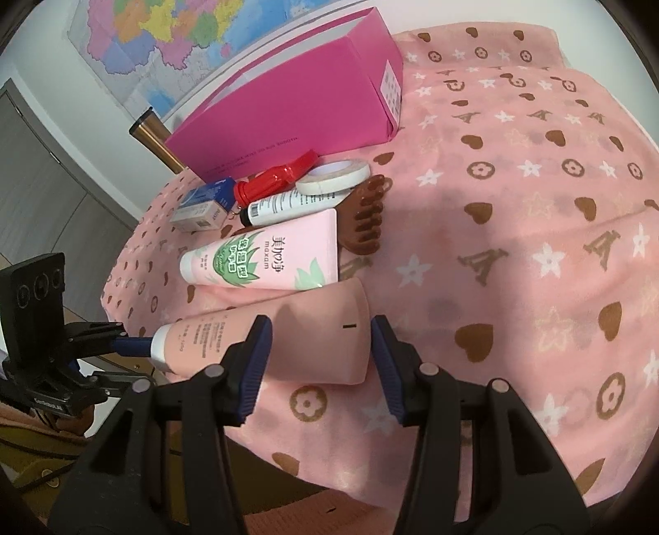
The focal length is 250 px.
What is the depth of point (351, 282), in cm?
14.0
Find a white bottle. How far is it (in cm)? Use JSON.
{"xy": [289, 205], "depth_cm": 19.7}
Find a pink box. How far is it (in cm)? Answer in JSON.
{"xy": [325, 91], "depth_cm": 17.7}
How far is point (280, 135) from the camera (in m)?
0.234
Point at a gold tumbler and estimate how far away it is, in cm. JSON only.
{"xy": [149, 131], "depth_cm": 45.8}
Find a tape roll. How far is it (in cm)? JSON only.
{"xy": [333, 177], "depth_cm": 17.1}
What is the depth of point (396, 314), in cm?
12.1
